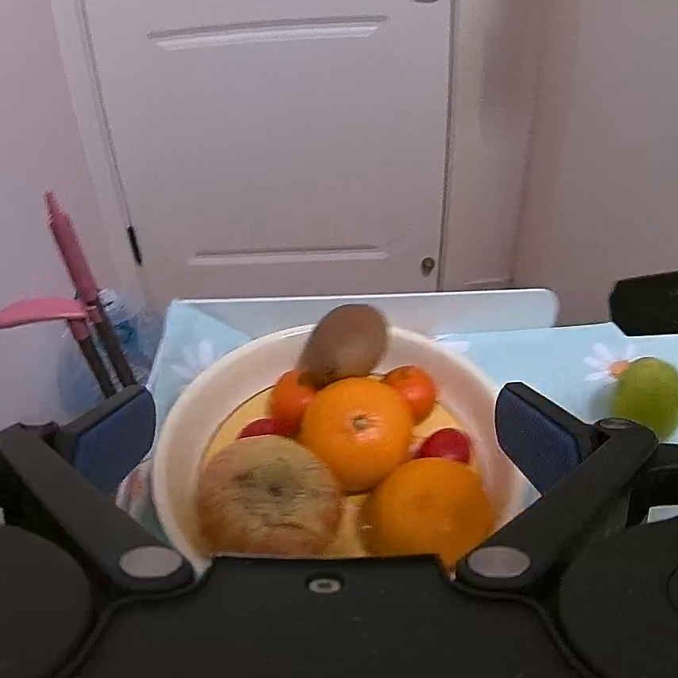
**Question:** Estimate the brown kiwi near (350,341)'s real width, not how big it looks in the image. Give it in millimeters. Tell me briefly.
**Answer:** Width-wise, the brown kiwi near (350,341) comes in at 55mm.

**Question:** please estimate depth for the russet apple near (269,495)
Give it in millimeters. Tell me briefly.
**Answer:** The russet apple near (269,495) appears at a camera distance of 246mm.

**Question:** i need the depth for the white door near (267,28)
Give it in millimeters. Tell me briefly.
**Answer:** From where the picture was taken, the white door near (267,28) is about 1122mm away.

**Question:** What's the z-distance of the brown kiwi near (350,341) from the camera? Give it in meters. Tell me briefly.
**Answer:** Looking through the camera, the brown kiwi near (350,341) is about 0.326m away.

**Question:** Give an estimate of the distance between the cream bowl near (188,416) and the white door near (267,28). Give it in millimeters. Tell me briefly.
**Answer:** The cream bowl near (188,416) and the white door near (267,28) are 966mm apart.

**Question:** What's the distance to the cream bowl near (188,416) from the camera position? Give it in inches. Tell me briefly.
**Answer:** From the lens, the cream bowl near (188,416) is about 13.0in away.

